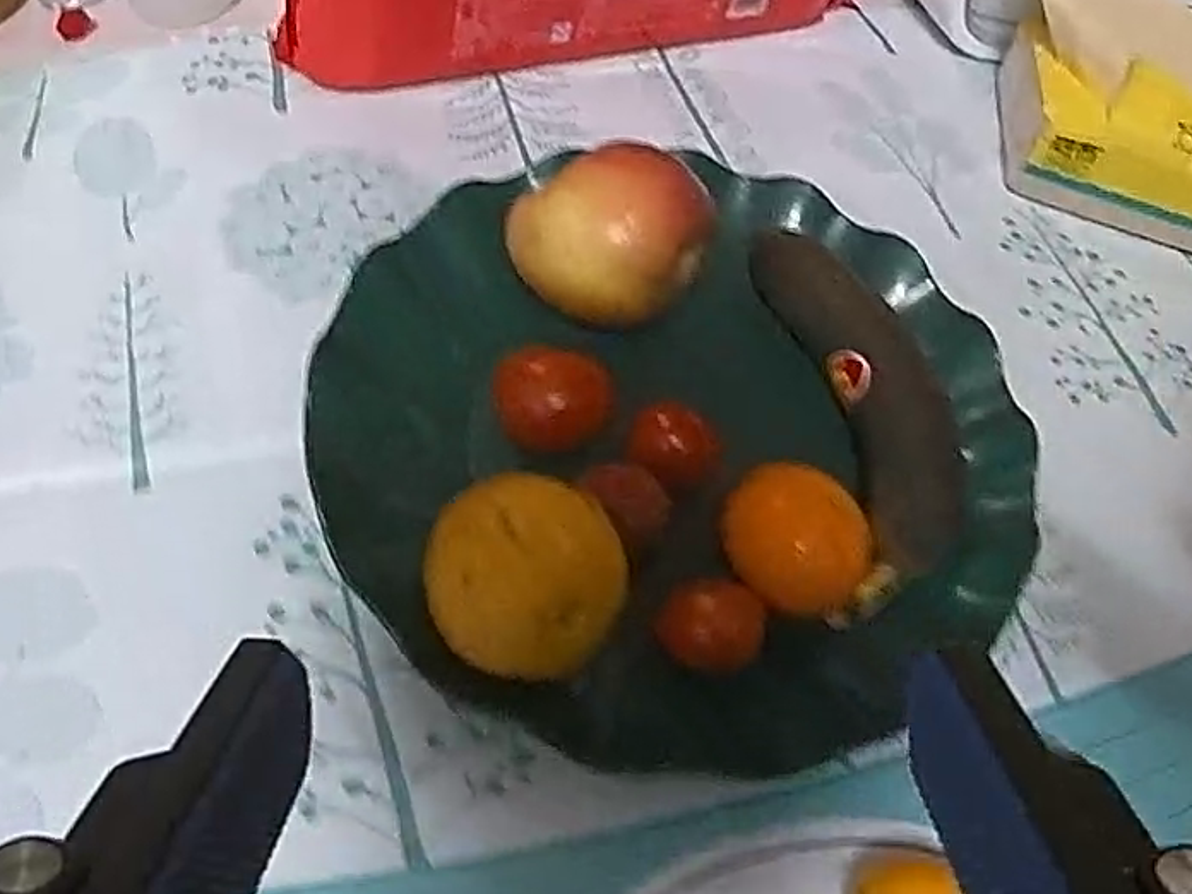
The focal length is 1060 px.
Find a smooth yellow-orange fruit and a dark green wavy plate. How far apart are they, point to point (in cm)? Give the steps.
Smooth yellow-orange fruit: at (521, 562), depth ≈ 26.4 cm
Dark green wavy plate: at (435, 307), depth ≈ 36.5 cm
Gap in the image plane ≈ 8.1 cm
Depth gap = 36.5 - 26.4 = 10.1 cm
Distance = √(gap in the image plane² + depth gap²) = √(8.1² + 10.1²) = 12.9 cm
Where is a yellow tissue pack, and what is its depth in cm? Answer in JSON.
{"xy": [1120, 122], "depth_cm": 43.3}
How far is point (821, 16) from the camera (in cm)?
53.8
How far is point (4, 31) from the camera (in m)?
0.46
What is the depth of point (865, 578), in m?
0.32
